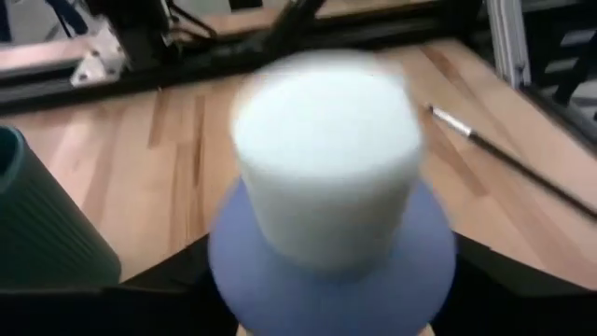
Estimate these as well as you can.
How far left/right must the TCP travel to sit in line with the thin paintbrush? 0.138 metres to the right
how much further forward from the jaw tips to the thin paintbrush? 0.153 metres
